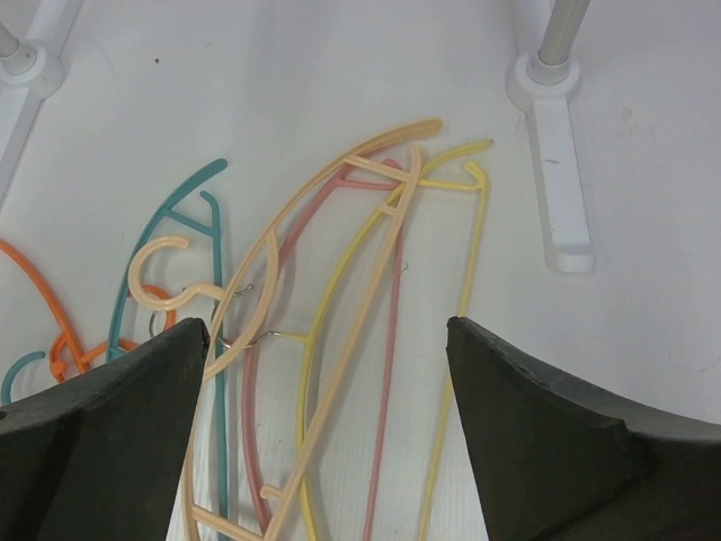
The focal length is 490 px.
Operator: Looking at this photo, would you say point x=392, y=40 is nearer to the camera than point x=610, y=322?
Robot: nope
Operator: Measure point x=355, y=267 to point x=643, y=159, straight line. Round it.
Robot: 27 cm
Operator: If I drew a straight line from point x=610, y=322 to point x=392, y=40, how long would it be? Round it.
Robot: 33 cm
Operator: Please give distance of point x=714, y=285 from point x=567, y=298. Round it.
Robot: 11 cm
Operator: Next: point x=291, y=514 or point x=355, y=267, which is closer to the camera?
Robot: point x=291, y=514
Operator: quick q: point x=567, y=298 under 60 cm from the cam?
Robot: yep
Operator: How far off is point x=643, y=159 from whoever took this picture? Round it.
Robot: 44 cm
